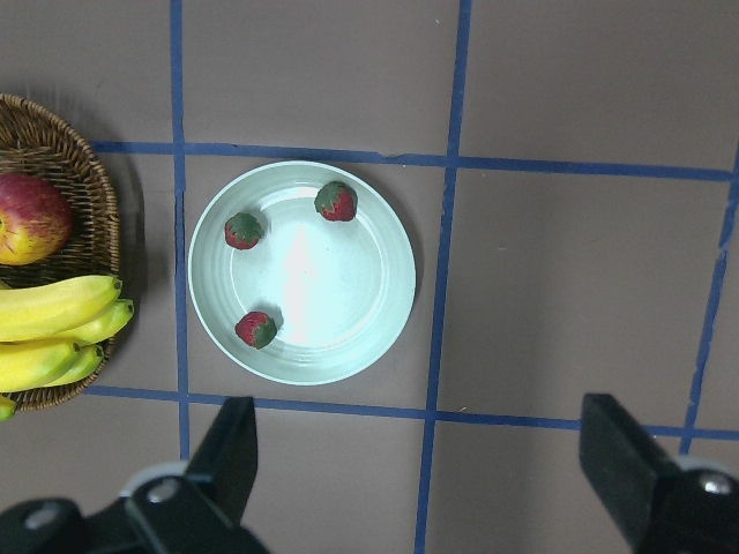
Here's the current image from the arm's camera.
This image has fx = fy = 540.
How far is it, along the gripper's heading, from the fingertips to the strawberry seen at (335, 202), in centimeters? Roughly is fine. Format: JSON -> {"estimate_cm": 30}
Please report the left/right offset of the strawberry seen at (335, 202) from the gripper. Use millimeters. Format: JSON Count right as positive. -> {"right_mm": -54}
